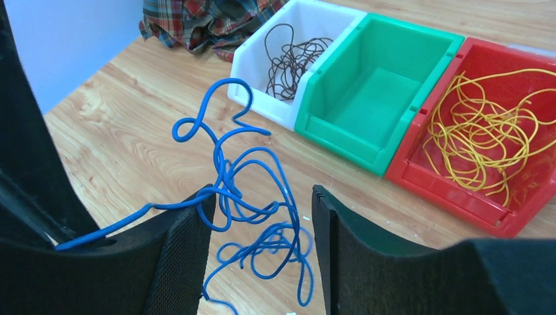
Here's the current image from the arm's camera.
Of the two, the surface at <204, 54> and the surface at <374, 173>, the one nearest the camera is the surface at <374, 173>.
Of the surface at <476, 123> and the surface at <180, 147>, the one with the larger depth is the surface at <180, 147>.
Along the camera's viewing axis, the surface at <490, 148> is 30.1 centimetres out.
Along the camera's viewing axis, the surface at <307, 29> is 43.5 centimetres out.
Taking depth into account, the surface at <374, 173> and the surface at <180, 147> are 27.1 centimetres apart.
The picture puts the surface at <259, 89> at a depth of 42.0 centimetres.
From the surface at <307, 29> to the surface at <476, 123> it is 26.7 centimetres.
